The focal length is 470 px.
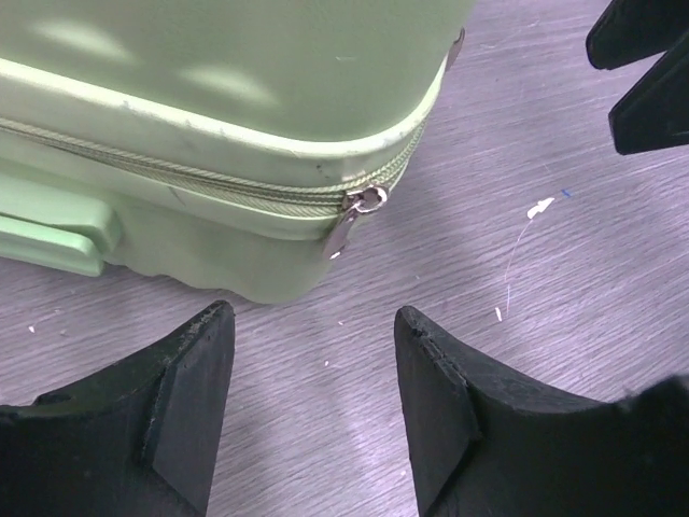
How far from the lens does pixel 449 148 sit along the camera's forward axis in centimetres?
32.6

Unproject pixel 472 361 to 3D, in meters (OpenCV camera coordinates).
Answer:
(0.026, 0.021, 0.098)

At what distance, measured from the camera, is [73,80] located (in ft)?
0.35

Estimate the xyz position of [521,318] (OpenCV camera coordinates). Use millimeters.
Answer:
(107, 36, 288)

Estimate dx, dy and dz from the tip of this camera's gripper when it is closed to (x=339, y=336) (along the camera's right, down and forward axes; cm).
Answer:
(0.7, 2.4, 10.4)

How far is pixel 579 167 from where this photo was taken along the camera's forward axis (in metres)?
0.35

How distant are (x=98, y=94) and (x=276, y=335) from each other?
0.523 ft

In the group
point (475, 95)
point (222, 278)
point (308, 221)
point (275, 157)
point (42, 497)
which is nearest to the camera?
point (42, 497)

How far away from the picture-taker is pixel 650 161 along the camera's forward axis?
14.80 inches

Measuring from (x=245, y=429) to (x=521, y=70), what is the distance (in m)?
0.34

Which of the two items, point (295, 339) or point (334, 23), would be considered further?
point (295, 339)

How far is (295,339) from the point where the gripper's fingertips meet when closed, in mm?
101

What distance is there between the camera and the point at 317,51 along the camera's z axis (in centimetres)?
9.4

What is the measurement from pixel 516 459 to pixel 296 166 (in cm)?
8.3

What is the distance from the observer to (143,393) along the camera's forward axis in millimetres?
76

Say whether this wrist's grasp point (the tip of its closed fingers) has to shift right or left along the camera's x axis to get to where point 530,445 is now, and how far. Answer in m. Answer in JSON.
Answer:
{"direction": "right", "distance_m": 0.032}

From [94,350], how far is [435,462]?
183 mm

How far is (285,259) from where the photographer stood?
0.556ft

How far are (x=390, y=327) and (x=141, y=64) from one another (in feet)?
0.64

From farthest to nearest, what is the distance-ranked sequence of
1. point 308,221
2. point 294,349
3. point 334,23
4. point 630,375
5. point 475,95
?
1. point 475,95
2. point 630,375
3. point 294,349
4. point 308,221
5. point 334,23

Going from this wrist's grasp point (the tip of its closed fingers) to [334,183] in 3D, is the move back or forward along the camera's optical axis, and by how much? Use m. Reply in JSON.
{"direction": "back", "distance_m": 0.025}

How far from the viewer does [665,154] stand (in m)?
0.38

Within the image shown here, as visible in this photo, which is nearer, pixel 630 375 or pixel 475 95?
pixel 630 375

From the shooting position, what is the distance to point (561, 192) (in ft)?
1.11

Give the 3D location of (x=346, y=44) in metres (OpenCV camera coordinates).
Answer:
(0.000, -0.043, 0.093)

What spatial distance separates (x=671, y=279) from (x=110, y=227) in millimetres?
357
